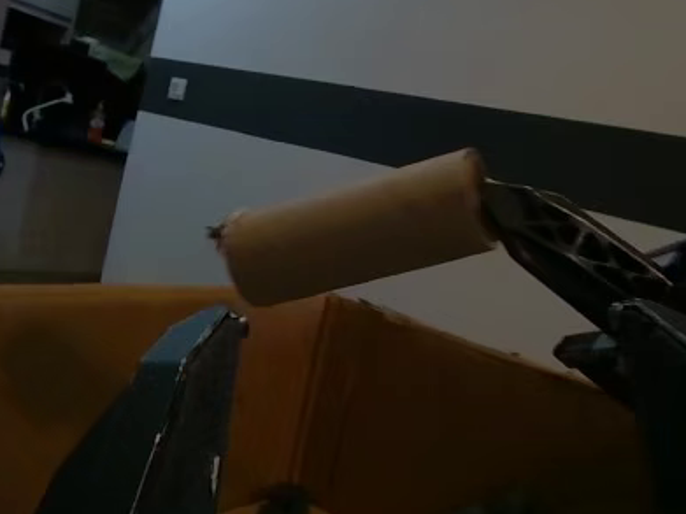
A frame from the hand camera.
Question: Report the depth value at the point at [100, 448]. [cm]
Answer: That's 7.6 cm.

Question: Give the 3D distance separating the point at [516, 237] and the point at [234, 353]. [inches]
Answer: Approximately 5.9 in.

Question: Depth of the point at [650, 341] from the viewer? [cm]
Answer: 9.9 cm.

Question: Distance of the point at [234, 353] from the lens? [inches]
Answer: Somewhere near 4.2 in.

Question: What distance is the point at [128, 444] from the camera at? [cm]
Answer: About 7.6 cm from the camera.

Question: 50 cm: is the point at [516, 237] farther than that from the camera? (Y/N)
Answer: N

